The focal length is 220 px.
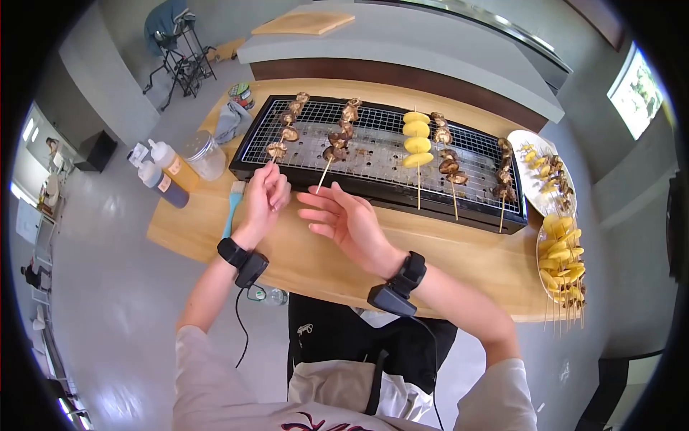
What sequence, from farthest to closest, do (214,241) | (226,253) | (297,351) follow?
1. (297,351)
2. (214,241)
3. (226,253)

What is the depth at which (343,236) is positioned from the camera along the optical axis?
33.9cm

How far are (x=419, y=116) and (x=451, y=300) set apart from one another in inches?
12.98

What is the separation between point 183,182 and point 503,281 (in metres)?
0.74

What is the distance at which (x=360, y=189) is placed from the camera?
0.38 meters

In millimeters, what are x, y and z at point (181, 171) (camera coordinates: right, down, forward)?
(-381, -124, 394)

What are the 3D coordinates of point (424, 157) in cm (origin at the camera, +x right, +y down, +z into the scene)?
(13.1, -11.4, 34.5)

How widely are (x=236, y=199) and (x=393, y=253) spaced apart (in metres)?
0.34

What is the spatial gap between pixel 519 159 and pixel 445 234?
349 millimetres

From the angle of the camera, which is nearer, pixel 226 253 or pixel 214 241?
pixel 226 253

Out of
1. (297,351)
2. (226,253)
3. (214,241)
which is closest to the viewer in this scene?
(226,253)

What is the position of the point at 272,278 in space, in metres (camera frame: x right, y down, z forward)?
(-0.134, 0.095, 0.373)

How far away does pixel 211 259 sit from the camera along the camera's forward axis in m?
0.38

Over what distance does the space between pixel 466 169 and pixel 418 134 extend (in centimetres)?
15.0

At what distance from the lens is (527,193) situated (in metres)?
0.40

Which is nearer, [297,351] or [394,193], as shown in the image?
[394,193]

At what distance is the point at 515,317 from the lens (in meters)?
0.30

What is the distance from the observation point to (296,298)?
55.7 centimetres

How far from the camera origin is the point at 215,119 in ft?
1.70

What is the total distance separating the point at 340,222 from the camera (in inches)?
13.40

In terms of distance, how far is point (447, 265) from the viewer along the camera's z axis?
362 mm

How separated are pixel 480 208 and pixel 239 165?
0.46 m
